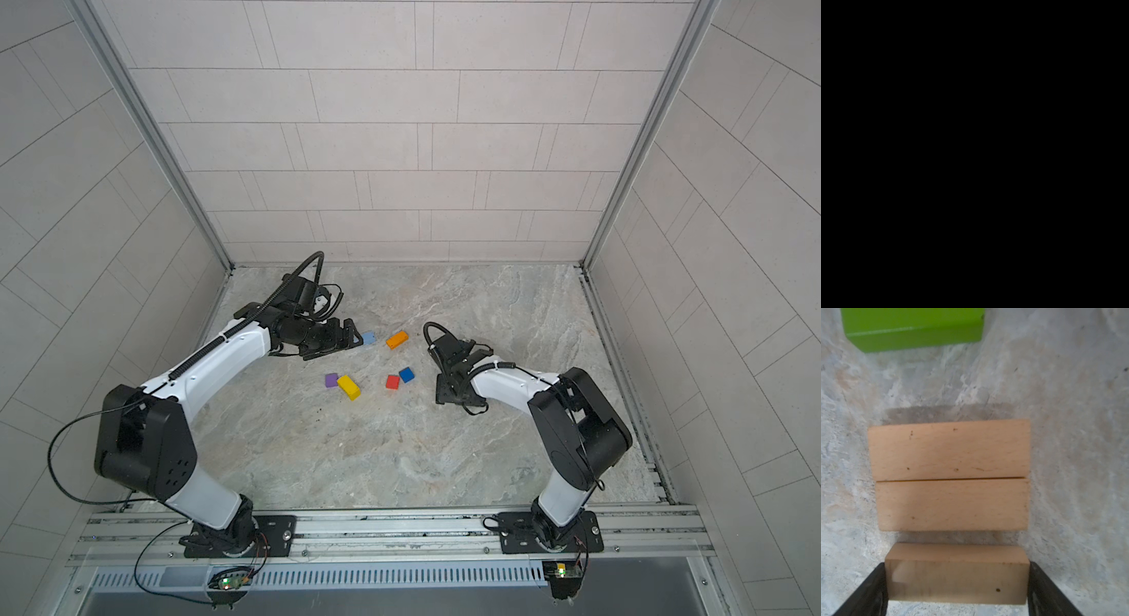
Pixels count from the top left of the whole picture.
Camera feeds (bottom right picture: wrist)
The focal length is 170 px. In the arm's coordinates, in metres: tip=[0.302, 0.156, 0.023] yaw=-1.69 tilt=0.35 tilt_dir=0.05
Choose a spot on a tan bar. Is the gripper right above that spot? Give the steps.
Tan bar: at (957, 571)
Where the gripper would land: (955, 573)
Error right in the picture ≈ 0.002 m
Error up in the picture ≈ 0.004 m
Picture right, in the arm's axes = (cos(yaw), sin(yaw)) = (cos(-1.69), sin(-1.69)) = (-0.119, -0.993)
Picture up, in the arm's axes = (-sin(yaw), cos(yaw)) = (0.993, -0.119)
Move = error right × picture right + error up × picture up = 0.002 × (-0.119, -0.993) + 0.004 × (0.993, -0.119) = (0.004, -0.002) m
New position = tip + move = (0.302, 0.156) + (0.004, -0.002) = (0.306, 0.154) m
Distance to move = √(0.004² + (-0.002)²) = 0.004 m
Lined up (within 0.02 m)? 0.004 < 0.02, so yes
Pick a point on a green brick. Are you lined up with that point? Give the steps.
Green brick: at (911, 329)
Where the gripper would land: (955, 573)
Error right in the picture ≈ -0.017 m
Error up in the picture ≈ 0.109 m
Picture right, in the arm's axes = (cos(yaw), sin(yaw)) = (cos(-1.69), sin(-1.69)) = (-0.119, -0.993)
Picture up, in the arm's axes = (-sin(yaw), cos(yaw)) = (0.993, -0.119)
Move = error right × picture right + error up × picture up = -0.017 × (-0.119, -0.993) + 0.109 × (0.993, -0.119) = (0.110, 0.004) m
New position = tip + move = (0.302, 0.156) + (0.110, 0.004) = (0.412, 0.160) m
Distance to move = √(0.110² + 0.004²) = 0.110 m
Lined up (within 0.02 m)? 0.110 ≥ 0.02, so no
